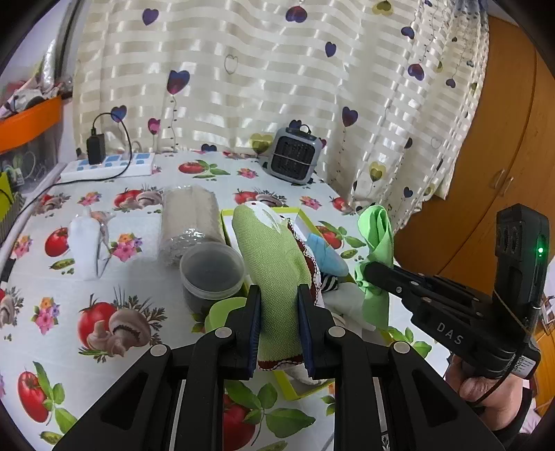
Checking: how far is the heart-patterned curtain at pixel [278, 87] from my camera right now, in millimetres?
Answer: It's about 481 mm away.
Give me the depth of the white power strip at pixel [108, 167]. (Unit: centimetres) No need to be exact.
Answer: Depth: 35 cm.
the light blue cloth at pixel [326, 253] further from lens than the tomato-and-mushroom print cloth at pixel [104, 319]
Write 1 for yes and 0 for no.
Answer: 1
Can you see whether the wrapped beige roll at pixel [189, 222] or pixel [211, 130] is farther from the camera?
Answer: Looks like pixel [211, 130].
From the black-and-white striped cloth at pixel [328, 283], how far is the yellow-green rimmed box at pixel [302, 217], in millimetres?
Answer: roughly 160 mm
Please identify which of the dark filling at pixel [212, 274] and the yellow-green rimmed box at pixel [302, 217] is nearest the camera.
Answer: The dark filling, I think.
